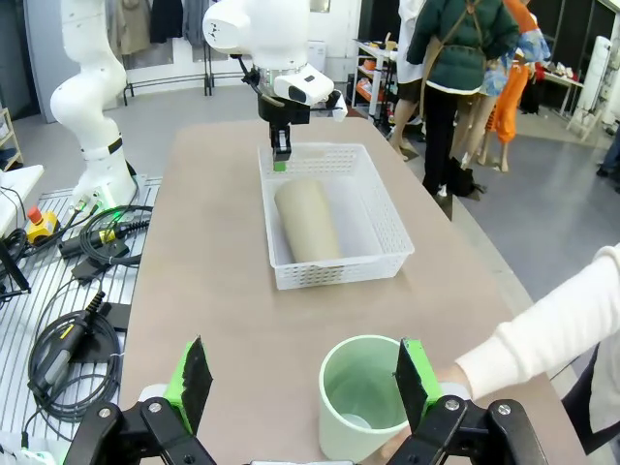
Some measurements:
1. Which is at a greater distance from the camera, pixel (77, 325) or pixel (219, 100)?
Pixel (219, 100)
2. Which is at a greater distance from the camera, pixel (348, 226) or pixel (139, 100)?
Pixel (139, 100)
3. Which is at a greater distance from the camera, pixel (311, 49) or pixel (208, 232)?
Pixel (311, 49)
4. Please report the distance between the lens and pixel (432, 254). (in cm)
60.4 cm
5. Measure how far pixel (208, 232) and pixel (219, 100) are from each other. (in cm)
331.5 cm
